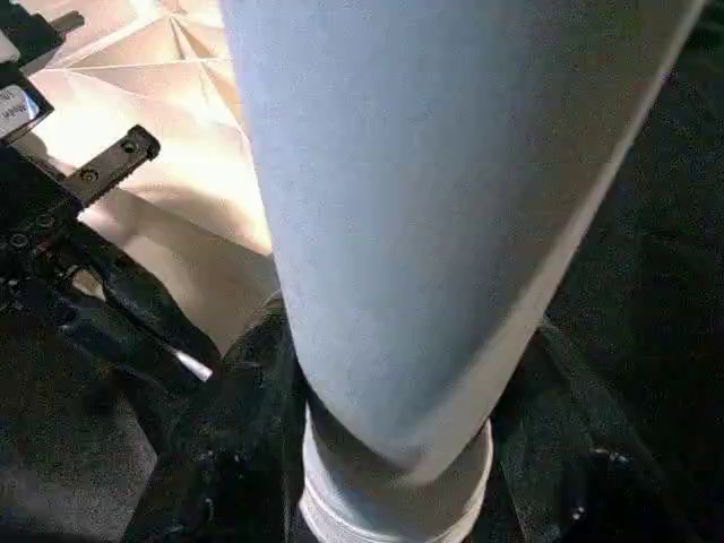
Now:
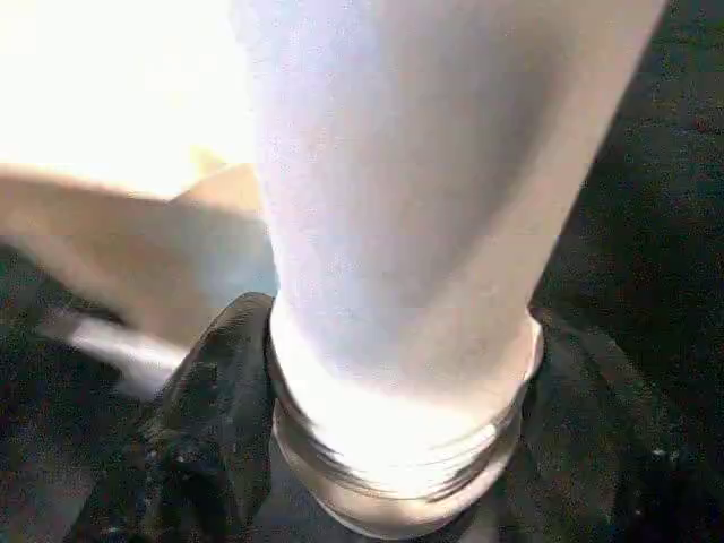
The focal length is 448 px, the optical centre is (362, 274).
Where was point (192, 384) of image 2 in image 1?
on the gripper
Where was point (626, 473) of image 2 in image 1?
on the gripper
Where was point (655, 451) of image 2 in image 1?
on the gripper
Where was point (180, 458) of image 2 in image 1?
on the gripper
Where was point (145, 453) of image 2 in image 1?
on the gripper
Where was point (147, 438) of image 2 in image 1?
on the gripper
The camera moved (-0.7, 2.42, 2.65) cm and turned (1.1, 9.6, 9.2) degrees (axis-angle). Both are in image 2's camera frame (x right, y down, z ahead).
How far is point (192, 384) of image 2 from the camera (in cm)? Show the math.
In image 1: it moves with the camera, so can't triangulate
Depth by eye ≈ 6.7 cm
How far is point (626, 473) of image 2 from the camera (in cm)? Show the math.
In image 1: it moves with the camera, so can't triangulate
Depth by eye ≈ 6.1 cm
